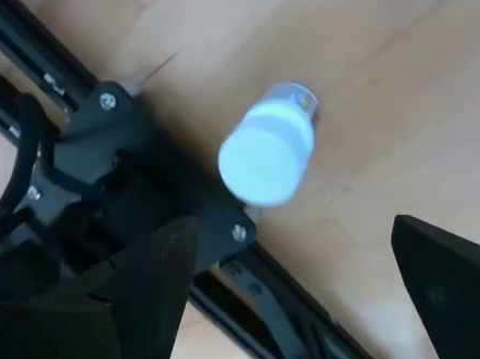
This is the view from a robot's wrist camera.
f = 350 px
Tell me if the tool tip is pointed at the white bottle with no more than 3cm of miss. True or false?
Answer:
true
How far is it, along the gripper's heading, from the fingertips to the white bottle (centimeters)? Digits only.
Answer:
3.3
